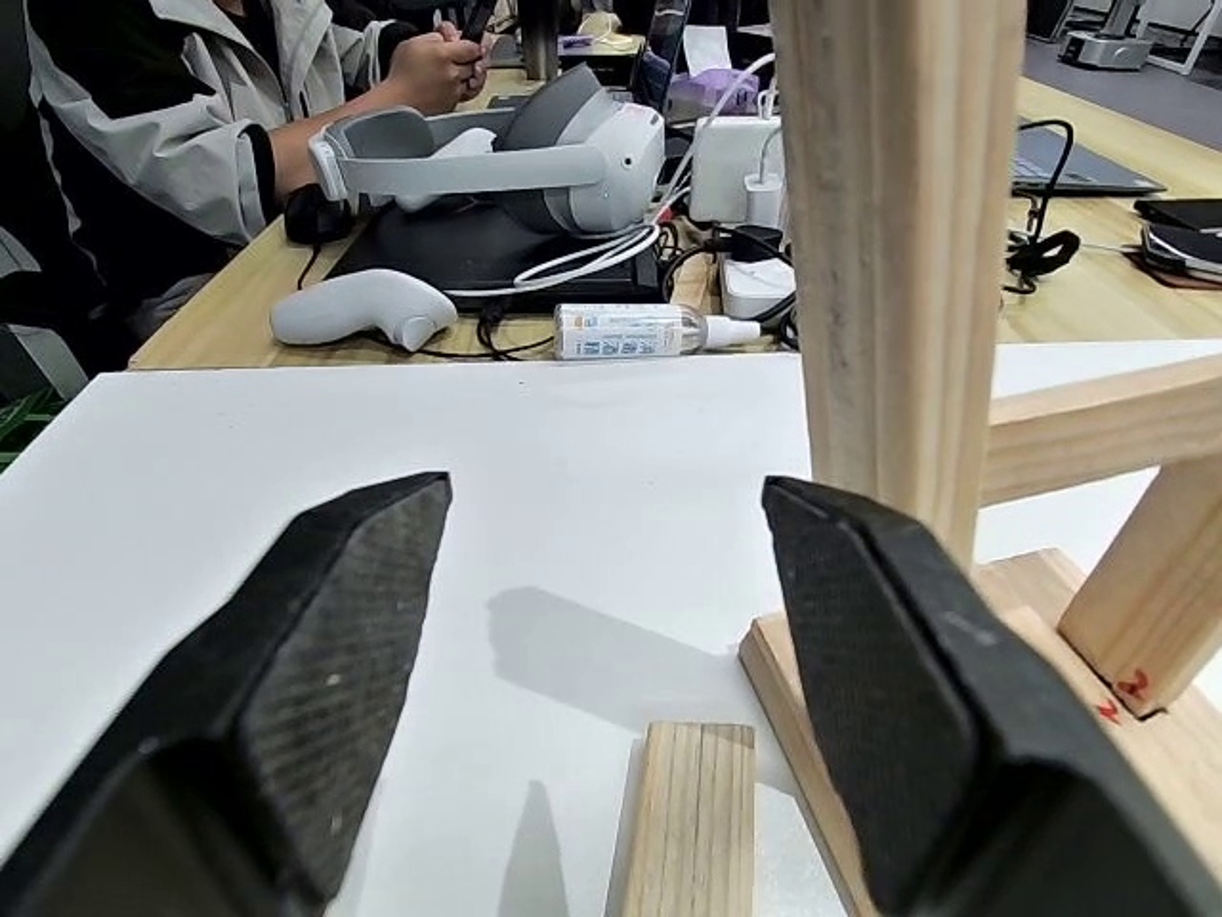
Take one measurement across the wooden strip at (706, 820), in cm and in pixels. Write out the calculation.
Physical size: about 3.5 cm
Edge pixels: (636, 819), (752, 821)
Apparent size = sqrt((752 - 636)^2 + (821 - 819)^2) = 116 px
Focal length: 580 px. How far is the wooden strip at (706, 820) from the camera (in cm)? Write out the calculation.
Distance = focal length * physical size / apparent size = 580 * 3.5 / 116 = 17.5 cm
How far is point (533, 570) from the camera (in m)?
0.267
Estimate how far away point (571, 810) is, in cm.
19.3
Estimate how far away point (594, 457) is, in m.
0.323
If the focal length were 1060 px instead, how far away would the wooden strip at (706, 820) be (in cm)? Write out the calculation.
Distance = focal length * physical size / apparent size = 1060 * 3.5 / 116 = 32.0 cm
